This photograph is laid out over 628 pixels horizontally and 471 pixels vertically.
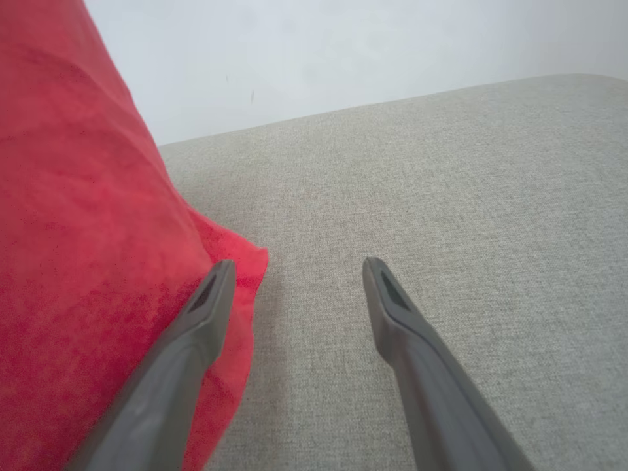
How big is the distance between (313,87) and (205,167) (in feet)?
1.103

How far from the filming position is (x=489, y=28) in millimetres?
520

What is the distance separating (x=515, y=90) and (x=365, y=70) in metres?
0.266

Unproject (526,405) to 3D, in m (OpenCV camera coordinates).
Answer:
(0.083, 0.066, 0.118)

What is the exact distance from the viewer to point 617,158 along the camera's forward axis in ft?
0.722

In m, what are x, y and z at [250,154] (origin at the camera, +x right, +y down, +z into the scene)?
(-0.062, -0.080, 0.324)

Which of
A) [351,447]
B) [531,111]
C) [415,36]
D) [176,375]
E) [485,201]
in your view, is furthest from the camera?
[415,36]

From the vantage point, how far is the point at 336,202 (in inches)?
8.98

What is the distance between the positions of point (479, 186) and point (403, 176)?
5.1 cm

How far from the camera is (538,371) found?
0.413 feet

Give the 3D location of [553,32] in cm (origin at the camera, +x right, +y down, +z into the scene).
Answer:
(38.4, -32.6, 51.8)

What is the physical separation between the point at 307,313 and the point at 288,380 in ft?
0.115

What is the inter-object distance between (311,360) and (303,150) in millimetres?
213

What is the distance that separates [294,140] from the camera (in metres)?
0.333

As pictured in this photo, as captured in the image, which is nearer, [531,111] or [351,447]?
[351,447]

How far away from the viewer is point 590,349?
12.8 centimetres

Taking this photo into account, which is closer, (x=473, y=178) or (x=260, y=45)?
(x=473, y=178)

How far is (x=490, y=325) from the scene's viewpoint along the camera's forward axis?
0.143 metres

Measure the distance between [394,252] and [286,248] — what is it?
0.066m

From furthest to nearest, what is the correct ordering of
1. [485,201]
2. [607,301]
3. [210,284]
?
[485,201] → [607,301] → [210,284]

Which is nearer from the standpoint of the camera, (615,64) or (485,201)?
(485,201)

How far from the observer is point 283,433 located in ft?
0.411

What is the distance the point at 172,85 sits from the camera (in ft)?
1.887
